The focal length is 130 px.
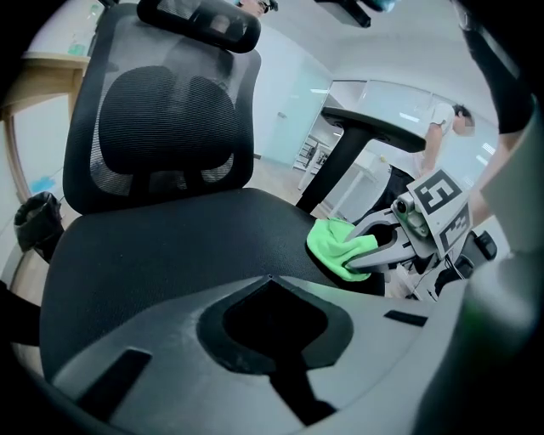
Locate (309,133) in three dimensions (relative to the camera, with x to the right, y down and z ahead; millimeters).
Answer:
(930, -2027, 2788)

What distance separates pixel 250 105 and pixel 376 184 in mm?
1919

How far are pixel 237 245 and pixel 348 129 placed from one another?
1.120ft

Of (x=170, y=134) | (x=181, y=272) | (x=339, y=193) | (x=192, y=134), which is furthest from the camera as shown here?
(x=339, y=193)

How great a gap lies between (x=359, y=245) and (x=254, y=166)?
2.25 meters

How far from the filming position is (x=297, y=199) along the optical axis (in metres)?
1.76

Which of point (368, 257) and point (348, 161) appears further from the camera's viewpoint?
point (348, 161)

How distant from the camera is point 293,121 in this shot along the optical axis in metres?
2.36

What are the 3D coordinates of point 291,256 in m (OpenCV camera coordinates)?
(0.031, 0.066, 0.201)

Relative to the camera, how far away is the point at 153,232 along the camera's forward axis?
0.16 meters

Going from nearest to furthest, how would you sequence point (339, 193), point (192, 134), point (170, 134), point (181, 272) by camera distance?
point (181, 272) → point (170, 134) → point (192, 134) → point (339, 193)

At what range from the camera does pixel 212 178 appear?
1.274ft

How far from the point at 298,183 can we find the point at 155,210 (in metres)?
2.42

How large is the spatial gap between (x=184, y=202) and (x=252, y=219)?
0.16 meters

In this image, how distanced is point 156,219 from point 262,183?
1595 millimetres

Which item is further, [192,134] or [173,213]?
[192,134]

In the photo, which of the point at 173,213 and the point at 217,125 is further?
the point at 217,125

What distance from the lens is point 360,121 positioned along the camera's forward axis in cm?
20.5

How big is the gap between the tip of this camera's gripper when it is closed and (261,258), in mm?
79

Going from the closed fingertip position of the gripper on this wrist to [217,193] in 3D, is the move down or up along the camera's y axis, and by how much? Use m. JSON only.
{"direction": "up", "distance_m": 0.113}

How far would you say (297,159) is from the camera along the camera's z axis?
3.24 meters

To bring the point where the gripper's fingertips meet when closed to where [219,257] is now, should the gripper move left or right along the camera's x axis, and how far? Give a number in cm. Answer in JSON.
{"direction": "left", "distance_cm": 8.2}

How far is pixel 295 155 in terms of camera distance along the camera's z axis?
2.95 meters

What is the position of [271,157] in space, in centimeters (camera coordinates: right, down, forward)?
(-1.2, -132.9, 277.6)

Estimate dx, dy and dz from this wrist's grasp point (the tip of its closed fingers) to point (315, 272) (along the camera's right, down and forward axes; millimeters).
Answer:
(59, 34, 73)

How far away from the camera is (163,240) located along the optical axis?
15.5 cm

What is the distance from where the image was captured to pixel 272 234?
232mm
